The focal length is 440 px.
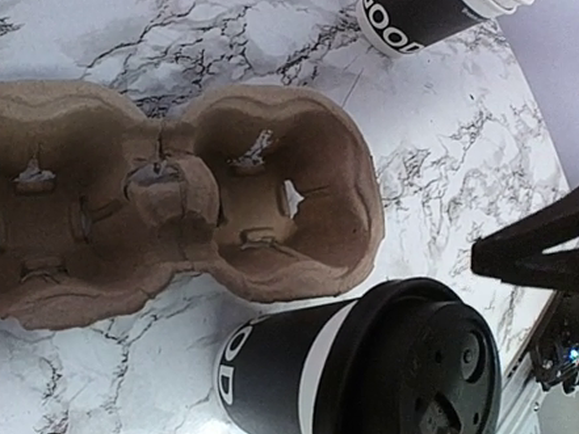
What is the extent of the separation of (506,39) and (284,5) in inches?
14.93

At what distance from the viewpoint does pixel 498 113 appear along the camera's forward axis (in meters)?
0.45

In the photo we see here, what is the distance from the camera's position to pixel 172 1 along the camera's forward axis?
24.5 cm

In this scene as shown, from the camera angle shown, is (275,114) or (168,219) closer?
(168,219)

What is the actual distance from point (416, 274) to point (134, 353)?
0.20 meters

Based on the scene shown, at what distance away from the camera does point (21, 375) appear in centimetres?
16.2

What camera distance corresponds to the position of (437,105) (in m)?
0.37

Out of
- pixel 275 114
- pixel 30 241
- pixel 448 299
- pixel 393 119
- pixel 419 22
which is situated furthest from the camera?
pixel 393 119

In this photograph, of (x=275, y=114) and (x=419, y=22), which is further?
(x=419, y=22)

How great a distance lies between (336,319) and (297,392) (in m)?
0.03

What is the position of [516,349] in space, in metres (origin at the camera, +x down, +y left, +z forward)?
(0.126, -0.224, 0.383)

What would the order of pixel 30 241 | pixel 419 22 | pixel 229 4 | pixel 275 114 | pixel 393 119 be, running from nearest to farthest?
pixel 30 241 → pixel 275 114 → pixel 229 4 → pixel 419 22 → pixel 393 119

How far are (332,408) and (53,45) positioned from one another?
215 millimetres

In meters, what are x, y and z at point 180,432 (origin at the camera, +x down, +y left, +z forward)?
(0.107, 0.053, 0.198)

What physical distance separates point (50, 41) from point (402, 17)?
0.789 ft

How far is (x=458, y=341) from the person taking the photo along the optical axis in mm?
136

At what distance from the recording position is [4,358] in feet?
0.52

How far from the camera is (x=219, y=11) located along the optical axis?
26.3cm

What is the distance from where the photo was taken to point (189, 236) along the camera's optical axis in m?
0.19

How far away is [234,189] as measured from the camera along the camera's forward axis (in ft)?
0.78

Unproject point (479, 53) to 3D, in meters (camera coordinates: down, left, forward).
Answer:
(-0.187, -0.220, 0.455)

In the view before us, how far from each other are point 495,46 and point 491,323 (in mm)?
338

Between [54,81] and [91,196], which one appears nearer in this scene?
[54,81]
